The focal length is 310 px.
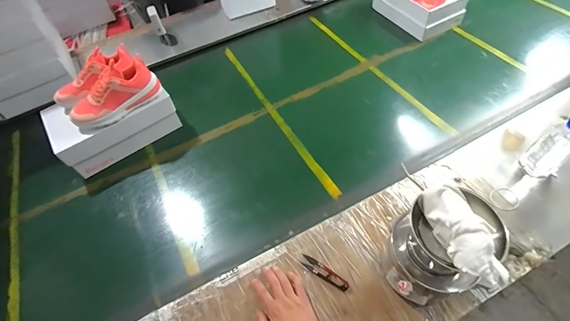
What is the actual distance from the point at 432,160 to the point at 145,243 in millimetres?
690

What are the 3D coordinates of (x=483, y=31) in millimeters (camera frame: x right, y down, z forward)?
(693, -450, 1090)

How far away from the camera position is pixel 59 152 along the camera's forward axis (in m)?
0.717

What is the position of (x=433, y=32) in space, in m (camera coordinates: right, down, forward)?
(0.493, -0.425, 1.032)

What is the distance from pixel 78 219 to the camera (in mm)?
739

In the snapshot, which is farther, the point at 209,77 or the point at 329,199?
the point at 209,77

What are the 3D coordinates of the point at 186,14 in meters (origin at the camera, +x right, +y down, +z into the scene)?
(-0.385, -0.571, 1.220)

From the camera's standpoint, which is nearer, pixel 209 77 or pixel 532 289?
pixel 209 77

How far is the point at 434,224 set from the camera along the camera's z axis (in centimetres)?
45.2

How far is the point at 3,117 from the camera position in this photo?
93.7 cm

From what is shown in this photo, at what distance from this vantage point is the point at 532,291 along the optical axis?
3.999 ft

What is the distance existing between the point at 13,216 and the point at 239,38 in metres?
0.860

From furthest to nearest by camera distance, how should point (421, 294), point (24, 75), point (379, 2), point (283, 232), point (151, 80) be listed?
point (379, 2) → point (24, 75) → point (151, 80) → point (283, 232) → point (421, 294)

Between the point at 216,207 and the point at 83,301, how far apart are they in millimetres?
324

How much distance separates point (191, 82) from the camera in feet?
3.541

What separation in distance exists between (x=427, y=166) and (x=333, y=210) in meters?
0.252

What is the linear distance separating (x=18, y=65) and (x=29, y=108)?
143 millimetres

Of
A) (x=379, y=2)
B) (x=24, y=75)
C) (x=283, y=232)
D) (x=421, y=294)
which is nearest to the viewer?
(x=421, y=294)

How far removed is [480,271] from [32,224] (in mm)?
925

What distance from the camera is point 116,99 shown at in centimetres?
74.0

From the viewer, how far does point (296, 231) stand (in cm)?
67.6

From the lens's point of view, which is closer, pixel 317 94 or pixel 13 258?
pixel 13 258

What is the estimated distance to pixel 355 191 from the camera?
2.350ft
